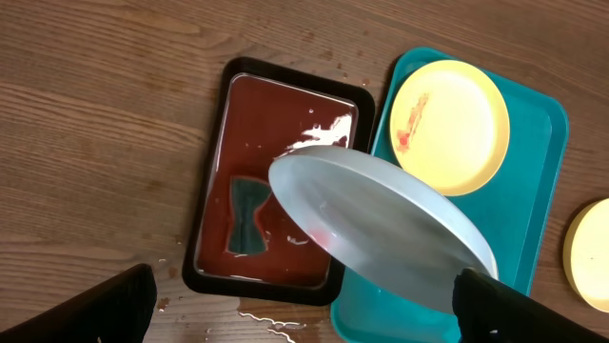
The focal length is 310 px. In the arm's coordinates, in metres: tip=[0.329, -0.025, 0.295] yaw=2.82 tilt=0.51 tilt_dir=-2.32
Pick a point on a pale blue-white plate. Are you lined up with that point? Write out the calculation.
Pale blue-white plate: pixel (382, 229)
Spot straight below the gripper: (251, 199)
Gap right in the picture ≈ 0.092 m
Gap up in the picture ≈ -0.010 m
Picture right, in the arm's axes = (cos(yaw), sin(yaw)) = (cos(2.82), sin(2.82)) = (-0.949, 0.316)
Picture up, in the arm's axes = (-sin(yaw), cos(yaw)) = (-0.316, -0.949)
Move = gap right · picture right + gap up · picture up = 0.092 · (-0.949, 0.316) + (-0.010) · (-0.316, -0.949) = (-0.084, 0.039) m
Goal = tip + move = (0.329, -0.025) + (-0.084, 0.039) = (0.245, 0.014) m
Distance to move = √((-0.084)² + 0.039²) = 0.093 m
Lined up (within 0.02 m)? 0.093 ≥ 0.02, so no
